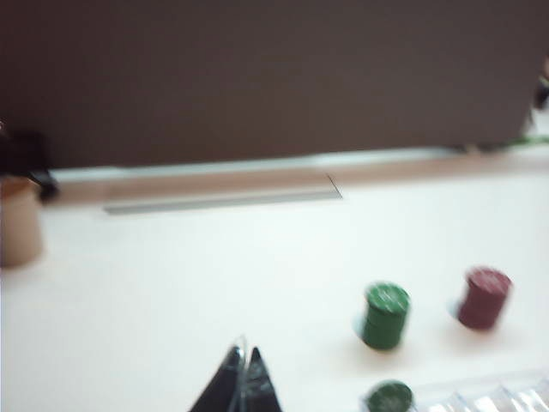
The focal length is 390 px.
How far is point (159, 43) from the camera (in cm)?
59.5
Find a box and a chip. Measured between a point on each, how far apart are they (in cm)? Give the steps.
Box: pixel (480, 396), depth ≈ 32.7 cm
Chip: pixel (390, 396), depth ≈ 29.5 cm
Gap in the image plane ≈ 8.6 cm
Depth gap = 32.7 - 29.5 = 3.2 cm
Total distance = √(gap in the image plane² + depth gap²) = √(8.6² + 3.2²) = 9.2 cm
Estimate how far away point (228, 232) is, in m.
0.549
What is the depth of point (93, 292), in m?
0.440
